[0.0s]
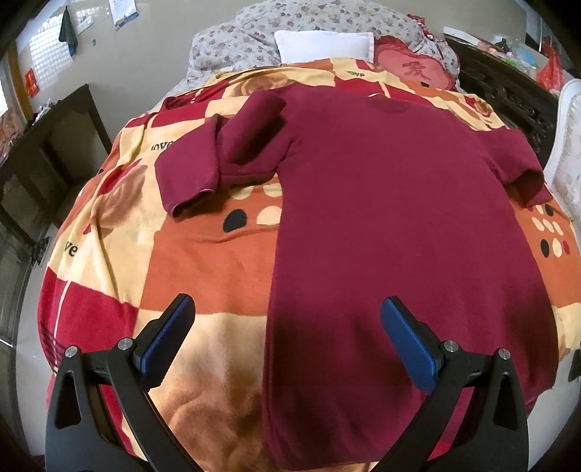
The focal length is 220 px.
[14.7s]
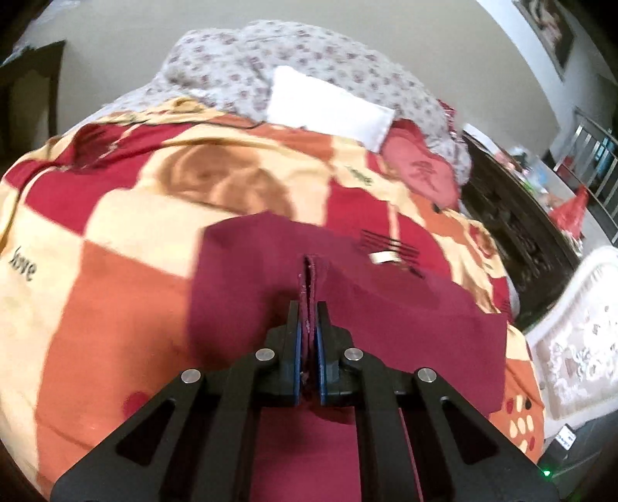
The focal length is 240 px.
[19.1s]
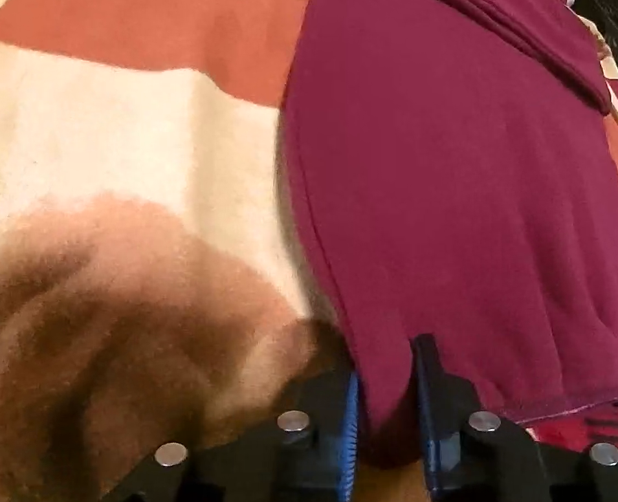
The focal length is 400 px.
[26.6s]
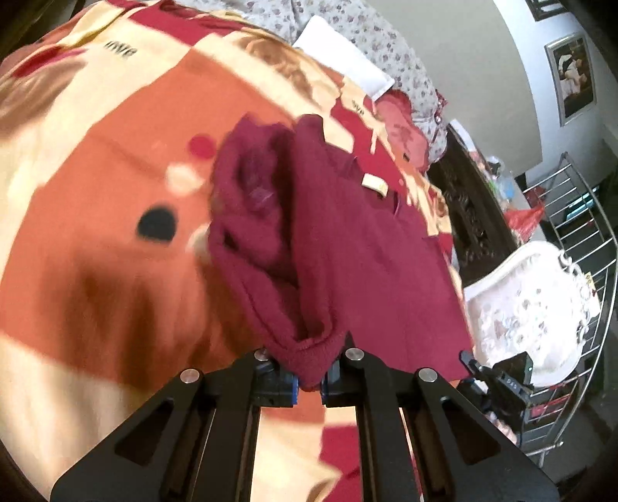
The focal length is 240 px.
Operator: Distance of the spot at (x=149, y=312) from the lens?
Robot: The camera sees the spot at (x=149, y=312) at a depth of 11.1 centimetres.
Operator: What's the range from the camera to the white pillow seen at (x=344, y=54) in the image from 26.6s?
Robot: Relative to the camera, the white pillow seen at (x=344, y=54) in the image from 26.6s sits at a depth of 62.2 centimetres.
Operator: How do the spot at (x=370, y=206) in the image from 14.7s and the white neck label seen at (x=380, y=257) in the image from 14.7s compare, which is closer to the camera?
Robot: Of the spot at (x=370, y=206) in the image from 14.7s and the white neck label seen at (x=380, y=257) in the image from 14.7s, the shallower in depth is the white neck label seen at (x=380, y=257) in the image from 14.7s.
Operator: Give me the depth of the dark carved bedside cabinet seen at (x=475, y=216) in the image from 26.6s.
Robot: The dark carved bedside cabinet seen at (x=475, y=216) in the image from 26.6s sits 102.4 centimetres from the camera.
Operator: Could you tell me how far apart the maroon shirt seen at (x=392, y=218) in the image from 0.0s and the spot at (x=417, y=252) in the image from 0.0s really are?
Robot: The Euclidean distance from the maroon shirt seen at (x=392, y=218) in the image from 0.0s to the spot at (x=417, y=252) in the image from 0.0s measures 4.5 centimetres.
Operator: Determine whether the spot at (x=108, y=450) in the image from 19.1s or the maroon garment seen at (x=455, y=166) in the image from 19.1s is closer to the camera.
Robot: Of the spot at (x=108, y=450) in the image from 19.1s and the maroon garment seen at (x=455, y=166) in the image from 19.1s, nearest the camera position is the spot at (x=108, y=450) in the image from 19.1s.
